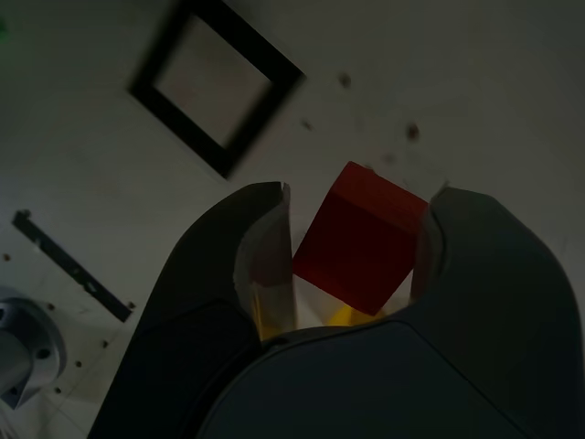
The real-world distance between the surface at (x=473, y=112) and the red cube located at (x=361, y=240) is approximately 164 millimeters.
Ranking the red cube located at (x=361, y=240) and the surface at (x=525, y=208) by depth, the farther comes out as the surface at (x=525, y=208).
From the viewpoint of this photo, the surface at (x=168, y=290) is 76 millimeters away.
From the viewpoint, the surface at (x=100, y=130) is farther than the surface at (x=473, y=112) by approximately 75 millimeters.
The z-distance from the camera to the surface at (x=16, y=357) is 355 millimeters.
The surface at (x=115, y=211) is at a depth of 313 millimeters.
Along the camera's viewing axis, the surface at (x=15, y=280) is 373 millimeters out.
